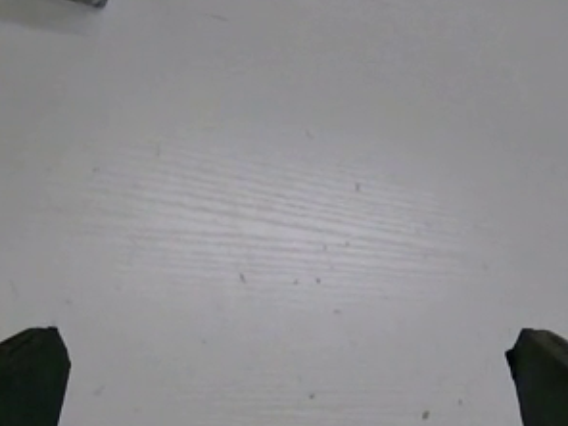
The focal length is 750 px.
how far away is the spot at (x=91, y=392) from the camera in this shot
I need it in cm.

Approximately 35.8 cm.

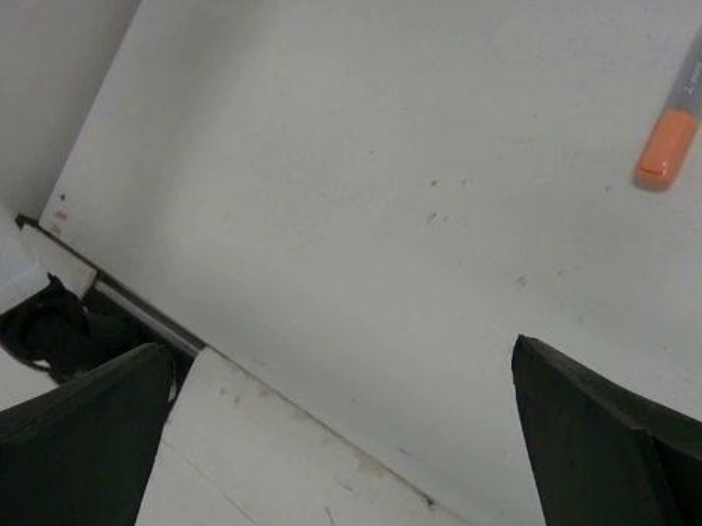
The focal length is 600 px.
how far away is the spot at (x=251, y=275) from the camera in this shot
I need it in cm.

Approximately 54.5 cm.

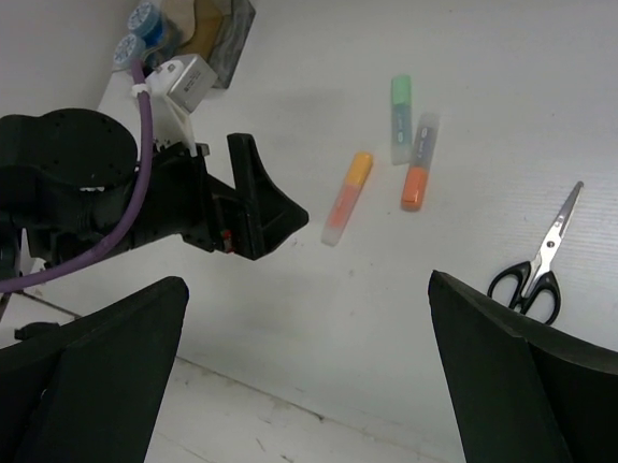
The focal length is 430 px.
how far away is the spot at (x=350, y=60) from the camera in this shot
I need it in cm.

Approximately 59.0 cm.

